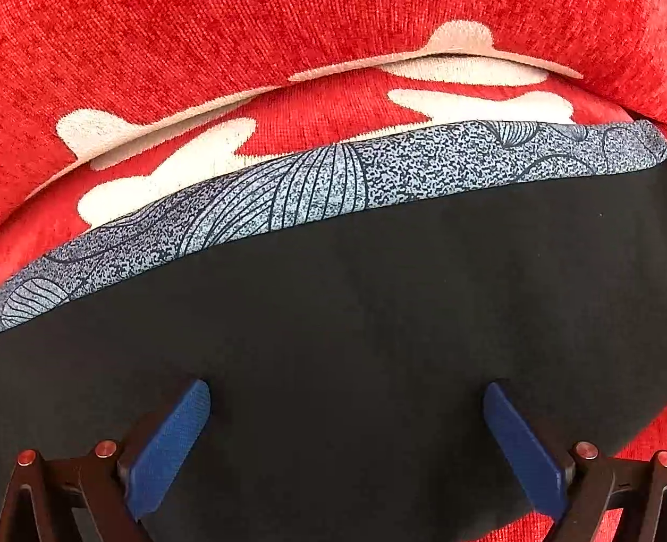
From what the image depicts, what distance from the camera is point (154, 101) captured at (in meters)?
0.15

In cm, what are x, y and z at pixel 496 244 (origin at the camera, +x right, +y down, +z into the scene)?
(6.7, -1.1, 12.3)

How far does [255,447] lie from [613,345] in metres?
0.16

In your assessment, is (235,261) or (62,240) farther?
(62,240)

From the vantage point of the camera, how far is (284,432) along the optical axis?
0.351 feet

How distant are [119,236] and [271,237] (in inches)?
3.41

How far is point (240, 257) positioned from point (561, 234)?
0.464 feet

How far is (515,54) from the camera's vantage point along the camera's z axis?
16.4cm

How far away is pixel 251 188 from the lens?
0.449 ft

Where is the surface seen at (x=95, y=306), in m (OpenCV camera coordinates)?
(-0.116, 0.016, 0.129)

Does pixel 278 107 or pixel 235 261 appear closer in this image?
pixel 235 261

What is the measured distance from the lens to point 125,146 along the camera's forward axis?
191 mm

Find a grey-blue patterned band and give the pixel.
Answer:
(332, 188)

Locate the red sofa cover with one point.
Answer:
[237,2]

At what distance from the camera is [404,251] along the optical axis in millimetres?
124

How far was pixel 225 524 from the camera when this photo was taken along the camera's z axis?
94 millimetres

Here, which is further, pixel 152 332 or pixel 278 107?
pixel 278 107

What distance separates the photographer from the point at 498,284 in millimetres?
118

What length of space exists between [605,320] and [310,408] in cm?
13.4
